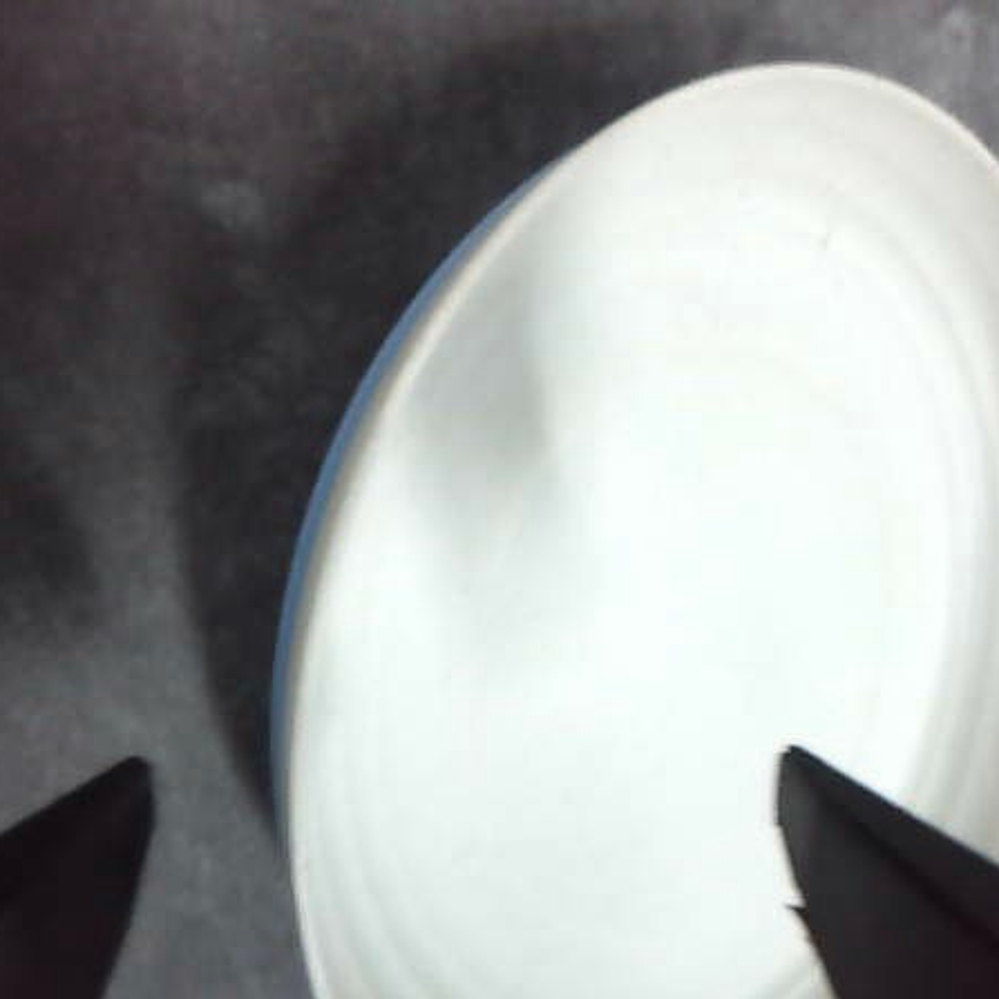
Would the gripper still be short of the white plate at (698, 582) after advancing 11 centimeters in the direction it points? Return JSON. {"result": false}
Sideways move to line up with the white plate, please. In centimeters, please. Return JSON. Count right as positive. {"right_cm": 4.4}
